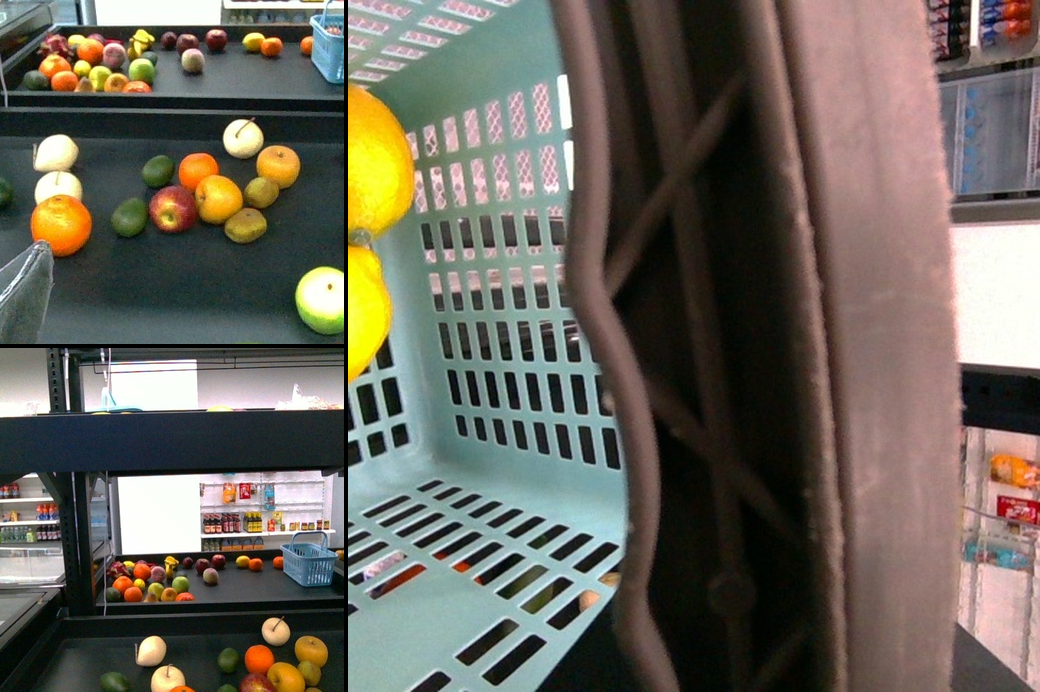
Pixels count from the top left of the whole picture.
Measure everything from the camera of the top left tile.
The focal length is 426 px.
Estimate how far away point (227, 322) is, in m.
0.575
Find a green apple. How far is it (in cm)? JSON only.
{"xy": [328, 298], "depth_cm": 53.6}
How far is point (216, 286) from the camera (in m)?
0.628
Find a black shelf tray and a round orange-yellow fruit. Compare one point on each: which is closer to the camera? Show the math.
Black shelf tray: pixel (143, 316), depth: about 58.5 cm
Round orange-yellow fruit: pixel (217, 199), depth: about 71.8 cm
Compare the depths: 58.5 < 71.8
Closer: black shelf tray
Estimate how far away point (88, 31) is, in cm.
172.5
